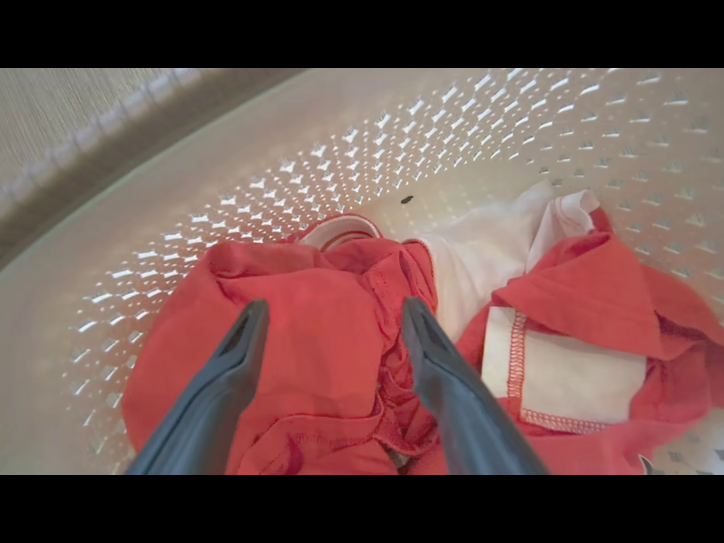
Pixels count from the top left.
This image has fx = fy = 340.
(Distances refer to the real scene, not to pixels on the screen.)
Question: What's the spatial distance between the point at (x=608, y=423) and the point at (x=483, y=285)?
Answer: It comes to 8.7 centimetres.

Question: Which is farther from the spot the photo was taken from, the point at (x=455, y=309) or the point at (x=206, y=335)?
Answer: the point at (x=455, y=309)

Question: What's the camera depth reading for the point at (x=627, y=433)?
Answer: 14.8 centimetres from the camera.

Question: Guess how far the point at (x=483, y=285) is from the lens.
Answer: Looks like 20.0 centimetres.

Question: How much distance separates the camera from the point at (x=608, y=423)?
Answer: Close to 15.7 centimetres.

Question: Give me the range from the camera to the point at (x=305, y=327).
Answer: It's roughly 15.8 centimetres from the lens.

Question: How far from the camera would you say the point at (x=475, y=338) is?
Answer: Depth: 18.0 centimetres.

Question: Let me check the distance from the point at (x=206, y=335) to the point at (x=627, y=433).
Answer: It's about 18.8 centimetres.

